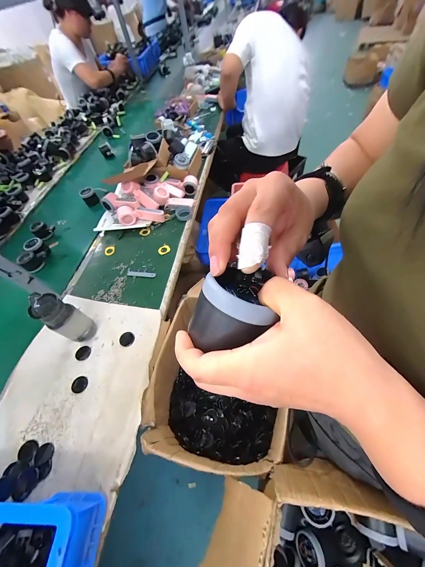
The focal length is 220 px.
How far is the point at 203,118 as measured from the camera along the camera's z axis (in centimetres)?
133.9

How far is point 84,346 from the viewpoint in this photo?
1.974ft

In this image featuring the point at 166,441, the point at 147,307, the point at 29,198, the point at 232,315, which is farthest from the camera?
the point at 29,198

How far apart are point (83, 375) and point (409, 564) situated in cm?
72.4

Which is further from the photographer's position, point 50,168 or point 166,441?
point 50,168

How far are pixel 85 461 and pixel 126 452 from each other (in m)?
0.082

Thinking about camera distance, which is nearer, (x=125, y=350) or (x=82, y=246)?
(x=125, y=350)

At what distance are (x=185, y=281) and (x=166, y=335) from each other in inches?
25.51

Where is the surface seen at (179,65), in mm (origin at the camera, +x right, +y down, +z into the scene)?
(-308, -2044, 2108)

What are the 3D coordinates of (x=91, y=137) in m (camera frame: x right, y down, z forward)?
(-0.716, -0.869, 1.358)

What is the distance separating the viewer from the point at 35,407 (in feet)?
1.759

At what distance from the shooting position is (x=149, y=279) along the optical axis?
0.703 meters

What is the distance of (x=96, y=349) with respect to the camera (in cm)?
59.5

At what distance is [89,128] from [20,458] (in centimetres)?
158.8

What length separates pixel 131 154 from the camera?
0.925 metres

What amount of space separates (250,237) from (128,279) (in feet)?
2.135

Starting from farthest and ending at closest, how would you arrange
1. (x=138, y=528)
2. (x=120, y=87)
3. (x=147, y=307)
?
(x=120, y=87) → (x=138, y=528) → (x=147, y=307)

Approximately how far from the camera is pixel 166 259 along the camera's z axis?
0.757 m

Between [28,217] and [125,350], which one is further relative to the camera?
[28,217]

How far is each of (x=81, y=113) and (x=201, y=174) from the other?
0.949 metres

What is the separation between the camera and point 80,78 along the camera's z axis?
4.951 ft

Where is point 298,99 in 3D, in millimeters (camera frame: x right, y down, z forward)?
(460, -985, 1175)

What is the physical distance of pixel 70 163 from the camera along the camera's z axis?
1.186m
